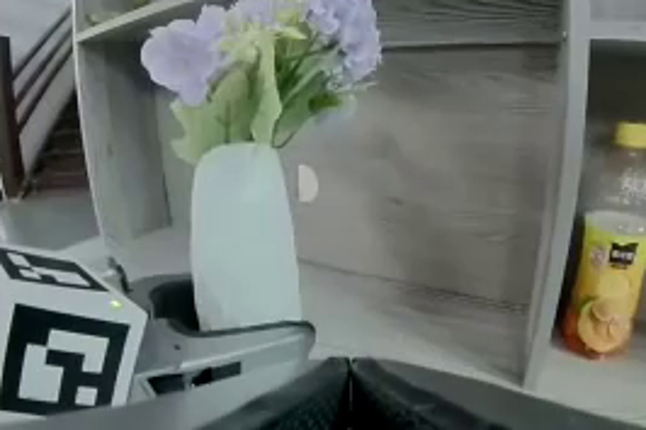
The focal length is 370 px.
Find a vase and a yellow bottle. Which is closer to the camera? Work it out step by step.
Vase: at (241, 217), depth ≈ 21.4 cm
Yellow bottle: at (618, 202), depth ≈ 27.3 cm
Comparison: 21.4 < 27.3
Answer: vase
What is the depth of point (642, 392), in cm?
24.7
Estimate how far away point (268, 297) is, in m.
0.23
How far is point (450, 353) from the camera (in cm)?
32.8
